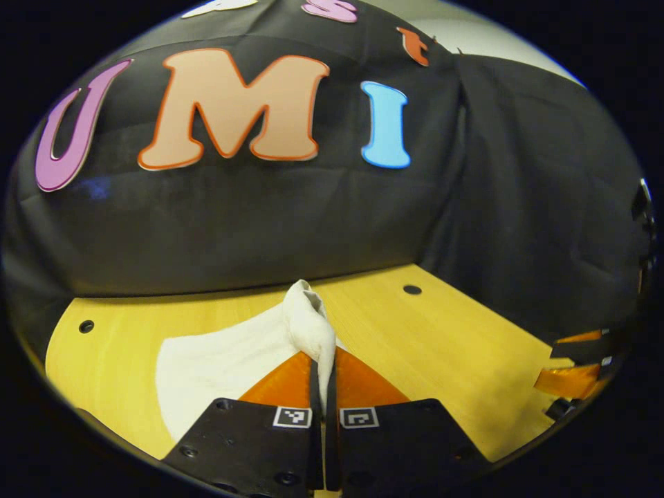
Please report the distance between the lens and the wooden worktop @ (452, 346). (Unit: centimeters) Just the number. 34.6
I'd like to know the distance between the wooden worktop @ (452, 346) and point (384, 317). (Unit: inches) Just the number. 6.4
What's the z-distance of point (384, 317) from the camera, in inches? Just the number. 17.4
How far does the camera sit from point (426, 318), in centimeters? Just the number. 43.4
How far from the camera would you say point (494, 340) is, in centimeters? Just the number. 33.5
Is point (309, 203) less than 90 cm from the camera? Yes
